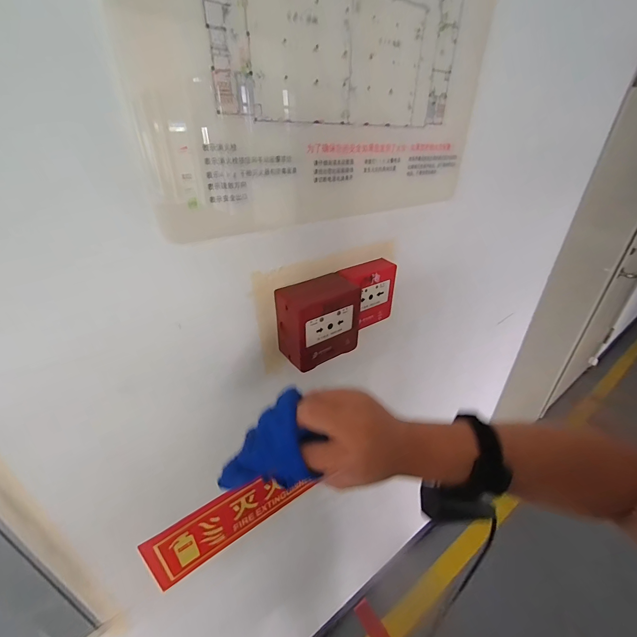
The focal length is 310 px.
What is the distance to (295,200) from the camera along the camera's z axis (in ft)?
1.06

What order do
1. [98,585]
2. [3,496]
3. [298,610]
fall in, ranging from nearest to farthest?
1. [3,496]
2. [98,585]
3. [298,610]

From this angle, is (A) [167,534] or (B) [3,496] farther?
(A) [167,534]

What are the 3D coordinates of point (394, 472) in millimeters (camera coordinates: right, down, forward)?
(67, 135, 274)

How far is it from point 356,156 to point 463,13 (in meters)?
0.21

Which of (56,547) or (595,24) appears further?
(595,24)

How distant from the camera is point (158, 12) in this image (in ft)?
0.68

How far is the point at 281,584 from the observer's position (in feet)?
3.96

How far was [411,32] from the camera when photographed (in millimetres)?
326

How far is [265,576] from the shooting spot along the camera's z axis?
1211 millimetres

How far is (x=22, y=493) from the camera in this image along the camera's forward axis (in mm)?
295

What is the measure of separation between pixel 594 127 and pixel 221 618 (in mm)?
1979

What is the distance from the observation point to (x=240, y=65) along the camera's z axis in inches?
9.69

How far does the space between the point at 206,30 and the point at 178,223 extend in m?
0.14

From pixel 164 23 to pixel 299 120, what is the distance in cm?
11.9

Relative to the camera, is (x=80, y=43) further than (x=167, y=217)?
No

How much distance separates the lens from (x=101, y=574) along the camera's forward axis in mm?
399

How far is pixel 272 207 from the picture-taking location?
0.31m

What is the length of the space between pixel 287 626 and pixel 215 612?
0.27 meters

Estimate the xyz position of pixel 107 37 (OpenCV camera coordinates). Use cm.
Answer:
(-13.5, -17.9, 19.9)

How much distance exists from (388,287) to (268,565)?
1.32 meters

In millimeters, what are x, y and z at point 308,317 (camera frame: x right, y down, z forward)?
(-11, -1, 338)

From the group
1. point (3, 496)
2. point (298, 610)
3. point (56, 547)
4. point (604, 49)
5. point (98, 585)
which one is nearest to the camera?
point (3, 496)
